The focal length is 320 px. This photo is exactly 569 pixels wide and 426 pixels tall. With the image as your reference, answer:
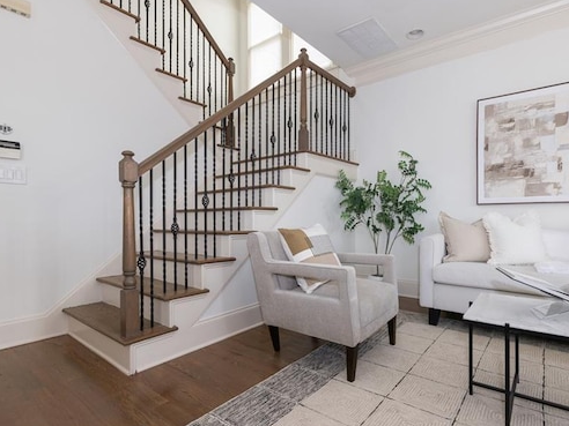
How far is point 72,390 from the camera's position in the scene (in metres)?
1.71

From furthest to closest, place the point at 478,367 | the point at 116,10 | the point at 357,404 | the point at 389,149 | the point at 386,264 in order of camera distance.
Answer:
the point at 389,149
the point at 116,10
the point at 386,264
the point at 478,367
the point at 357,404

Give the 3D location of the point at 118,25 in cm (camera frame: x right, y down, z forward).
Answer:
(-153, -173, 306)

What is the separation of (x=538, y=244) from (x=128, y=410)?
3036 mm

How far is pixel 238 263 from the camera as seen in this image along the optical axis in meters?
2.53

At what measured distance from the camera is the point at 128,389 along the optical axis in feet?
5.60

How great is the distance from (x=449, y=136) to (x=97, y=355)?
12.1 feet

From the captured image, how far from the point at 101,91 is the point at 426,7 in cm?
295

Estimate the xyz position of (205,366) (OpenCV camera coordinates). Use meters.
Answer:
(-0.48, 0.95, 1.96)

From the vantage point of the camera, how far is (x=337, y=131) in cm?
402

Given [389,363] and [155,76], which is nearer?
[389,363]

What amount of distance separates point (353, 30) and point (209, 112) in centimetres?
193

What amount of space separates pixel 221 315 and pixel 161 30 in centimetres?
372

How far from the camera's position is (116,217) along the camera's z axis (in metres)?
2.95

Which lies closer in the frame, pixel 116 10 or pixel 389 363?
pixel 389 363

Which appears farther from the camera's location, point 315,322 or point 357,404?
point 315,322

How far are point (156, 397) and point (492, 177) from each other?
10.9ft

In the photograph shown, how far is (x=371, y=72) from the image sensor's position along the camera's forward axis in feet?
12.8

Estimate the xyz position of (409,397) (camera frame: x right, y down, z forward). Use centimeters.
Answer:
(64, 94, 158)

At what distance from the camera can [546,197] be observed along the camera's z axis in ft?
9.25

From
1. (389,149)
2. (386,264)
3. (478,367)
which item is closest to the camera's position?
(478,367)

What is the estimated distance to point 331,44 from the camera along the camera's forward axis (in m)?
3.48

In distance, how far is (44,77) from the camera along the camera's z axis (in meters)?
2.57
